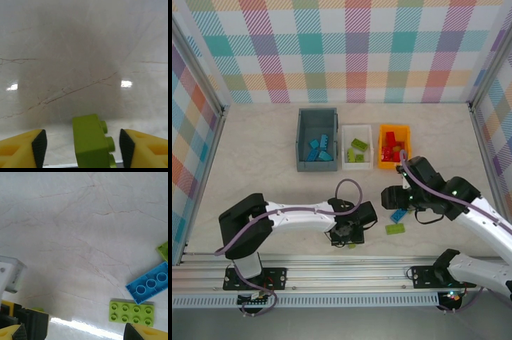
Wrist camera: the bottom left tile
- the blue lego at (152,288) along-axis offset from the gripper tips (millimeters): 130
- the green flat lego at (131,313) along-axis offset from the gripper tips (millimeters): 132
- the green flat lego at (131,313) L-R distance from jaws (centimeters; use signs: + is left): -8.7
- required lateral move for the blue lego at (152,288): right
